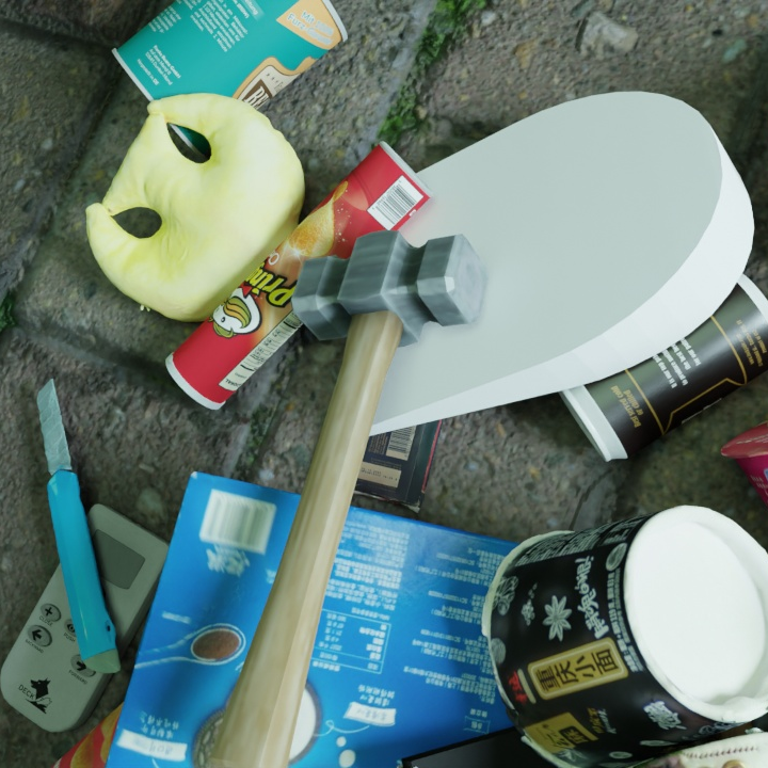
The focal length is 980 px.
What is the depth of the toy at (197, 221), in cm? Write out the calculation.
Edges: (257, 109), (139, 304)
Actual span across the view ≈ 16.5 cm
Span in pixels = √((257 − 139)² + (304 − 109)²) = 228 px
Distance = focal length × actual span ÷ span in pixels = 980 × 16.5 ÷ 228 = 70.9 cm
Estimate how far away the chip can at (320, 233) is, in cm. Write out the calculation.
Edges: (408, 165), (183, 392)
Actual span across the view ≈ 22.1 cm
Span in pixels = √((408 − 183)² + (392 − 165)²) = 320 px
Distance = focal length × actual span ÷ span in pixels = 980 × 22.1 ÷ 320 = 67.7 cm
